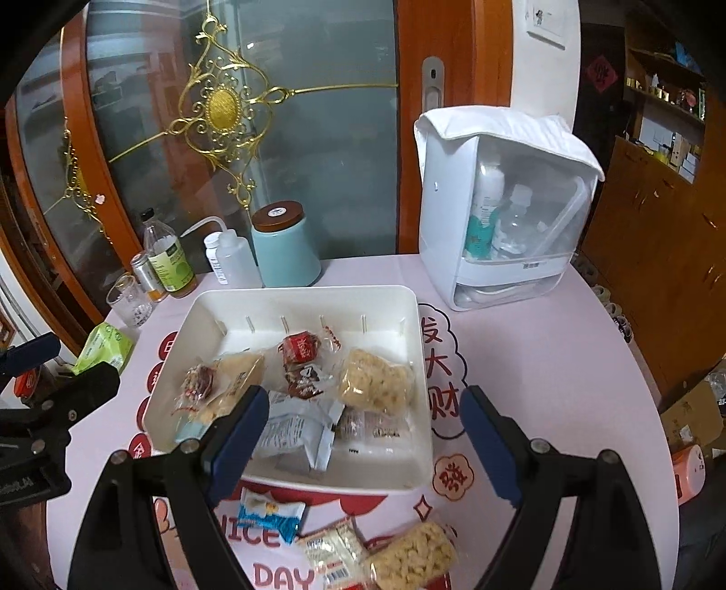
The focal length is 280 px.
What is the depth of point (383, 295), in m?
0.36
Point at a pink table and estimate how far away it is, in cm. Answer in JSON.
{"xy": [545, 363], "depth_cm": 35.3}
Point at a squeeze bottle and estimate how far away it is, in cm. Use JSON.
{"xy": [238, 257], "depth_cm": 42.2}
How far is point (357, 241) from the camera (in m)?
0.57
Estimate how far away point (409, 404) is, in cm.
27.4
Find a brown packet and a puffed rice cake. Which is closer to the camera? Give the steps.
Brown packet: at (306, 381), depth ≈ 30.7 cm
Puffed rice cake: at (379, 380), depth ≈ 27.9 cm
Comparison: 27.9 < 30.7
Answer: puffed rice cake
